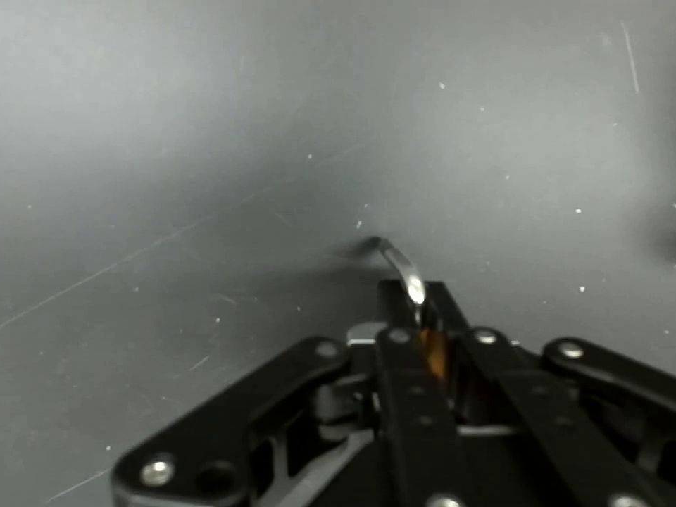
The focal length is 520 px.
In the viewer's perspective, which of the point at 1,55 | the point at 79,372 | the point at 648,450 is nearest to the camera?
the point at 648,450

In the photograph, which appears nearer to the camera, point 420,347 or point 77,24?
point 420,347

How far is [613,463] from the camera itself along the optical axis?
7.8 centimetres

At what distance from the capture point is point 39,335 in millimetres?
181

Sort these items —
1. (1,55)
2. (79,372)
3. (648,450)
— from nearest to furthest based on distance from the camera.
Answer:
1. (648,450)
2. (1,55)
3. (79,372)

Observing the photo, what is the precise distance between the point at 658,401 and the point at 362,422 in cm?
6.2

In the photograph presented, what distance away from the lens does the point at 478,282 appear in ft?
0.650

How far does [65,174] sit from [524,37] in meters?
0.161

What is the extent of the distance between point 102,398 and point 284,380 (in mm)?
115

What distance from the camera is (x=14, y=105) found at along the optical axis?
16.2 cm

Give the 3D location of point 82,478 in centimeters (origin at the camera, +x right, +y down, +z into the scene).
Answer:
(-9.9, 8.7, 19.6)

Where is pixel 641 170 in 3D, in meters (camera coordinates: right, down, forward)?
(0.113, -0.031, 0.196)

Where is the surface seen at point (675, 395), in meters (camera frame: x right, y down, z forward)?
(0.068, 0.029, 0.106)

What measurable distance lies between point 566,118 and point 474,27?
4.6cm

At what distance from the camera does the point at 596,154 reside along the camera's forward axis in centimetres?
19.2

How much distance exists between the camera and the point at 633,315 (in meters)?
0.211

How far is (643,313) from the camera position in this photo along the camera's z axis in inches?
8.32

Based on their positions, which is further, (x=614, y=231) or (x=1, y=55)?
(x=614, y=231)

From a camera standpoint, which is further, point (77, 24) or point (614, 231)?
point (614, 231)

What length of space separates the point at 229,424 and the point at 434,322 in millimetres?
76

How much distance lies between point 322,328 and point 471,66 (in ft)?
0.350

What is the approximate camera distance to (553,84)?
0.602 feet

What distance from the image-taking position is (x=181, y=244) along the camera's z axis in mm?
180
